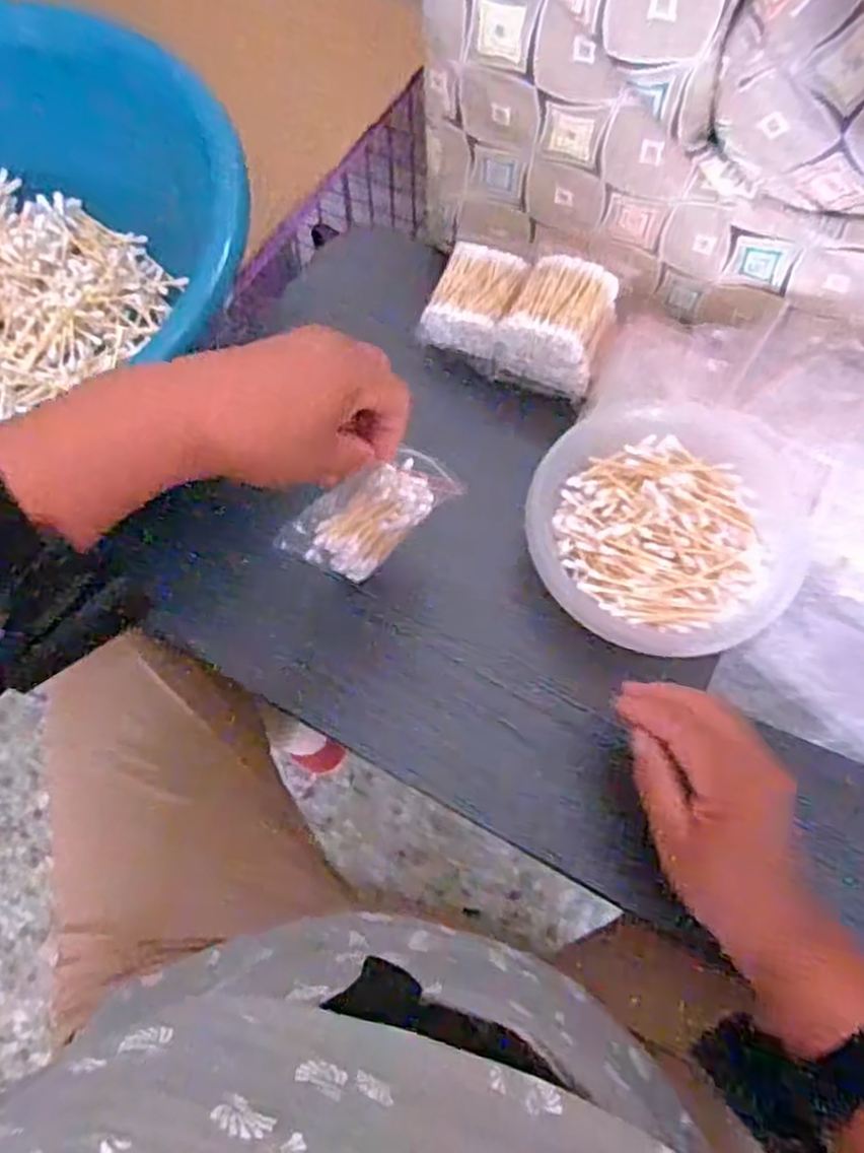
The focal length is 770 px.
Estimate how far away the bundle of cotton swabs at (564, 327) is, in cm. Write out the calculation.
Edge pixels: (578, 258), (530, 389)
Actual span ≈ 10.1 cm
Span in pixels = √((578 − 530)² + (389 − 258)²) = 140 px
Distance from the camera = focal length × actual span ÷ span in pixels = 770 × 10.1 ÷ 140 = 55.5 cm
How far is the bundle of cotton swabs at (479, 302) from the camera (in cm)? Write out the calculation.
Edge pixels: (495, 249), (450, 351)
Actual span ≈ 8.3 cm
Span in pixels = √((495 − 450)² + (351 − 249)²) = 111 px
Distance from the camera = focal length × actual span ÷ span in pixels = 770 × 8.3 ÷ 111 = 57.6 cm
